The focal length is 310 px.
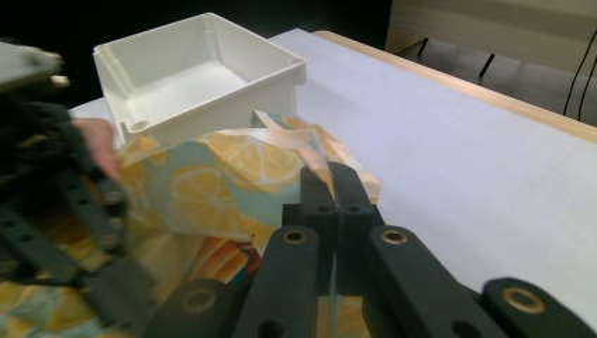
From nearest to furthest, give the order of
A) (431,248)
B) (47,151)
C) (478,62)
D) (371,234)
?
(371,234) → (47,151) → (431,248) → (478,62)

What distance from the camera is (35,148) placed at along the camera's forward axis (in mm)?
142

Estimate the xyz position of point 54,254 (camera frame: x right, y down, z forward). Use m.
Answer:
(-0.104, 0.036, 0.129)

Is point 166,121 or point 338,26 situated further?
point 338,26

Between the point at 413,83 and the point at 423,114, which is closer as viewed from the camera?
the point at 423,114

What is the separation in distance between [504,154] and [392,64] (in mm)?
262

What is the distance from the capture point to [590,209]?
246 millimetres

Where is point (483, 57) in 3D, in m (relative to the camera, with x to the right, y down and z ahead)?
(1.107, -0.665, 1.812)

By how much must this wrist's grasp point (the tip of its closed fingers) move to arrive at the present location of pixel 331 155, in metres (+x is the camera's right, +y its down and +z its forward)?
(0.006, -0.012, 0.024)

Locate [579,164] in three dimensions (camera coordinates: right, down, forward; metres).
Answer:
(0.261, -0.004, 0.281)

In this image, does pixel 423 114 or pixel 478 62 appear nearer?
pixel 423 114

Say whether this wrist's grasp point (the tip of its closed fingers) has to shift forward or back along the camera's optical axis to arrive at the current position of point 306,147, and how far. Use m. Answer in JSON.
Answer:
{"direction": "forward", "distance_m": 0.021}

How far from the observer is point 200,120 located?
0.973 feet

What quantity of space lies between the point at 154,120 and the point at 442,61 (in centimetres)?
187.4

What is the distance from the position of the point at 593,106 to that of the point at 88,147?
1.71 meters

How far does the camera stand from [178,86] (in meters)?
0.51

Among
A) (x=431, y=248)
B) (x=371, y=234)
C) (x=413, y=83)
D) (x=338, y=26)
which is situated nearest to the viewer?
(x=371, y=234)

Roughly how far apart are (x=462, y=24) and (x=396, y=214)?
1.49 metres

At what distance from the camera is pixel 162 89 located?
20.13 inches

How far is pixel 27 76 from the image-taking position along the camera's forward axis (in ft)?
0.36

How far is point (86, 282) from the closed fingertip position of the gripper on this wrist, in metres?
0.10

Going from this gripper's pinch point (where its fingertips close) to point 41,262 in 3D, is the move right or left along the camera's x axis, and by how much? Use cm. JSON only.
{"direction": "left", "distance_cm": 11.6}

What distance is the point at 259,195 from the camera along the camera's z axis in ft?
0.38

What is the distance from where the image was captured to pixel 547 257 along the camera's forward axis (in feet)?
0.73

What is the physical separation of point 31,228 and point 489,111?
1.364 feet

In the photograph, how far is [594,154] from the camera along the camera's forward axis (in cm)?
28.8

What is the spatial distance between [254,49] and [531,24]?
1299 millimetres
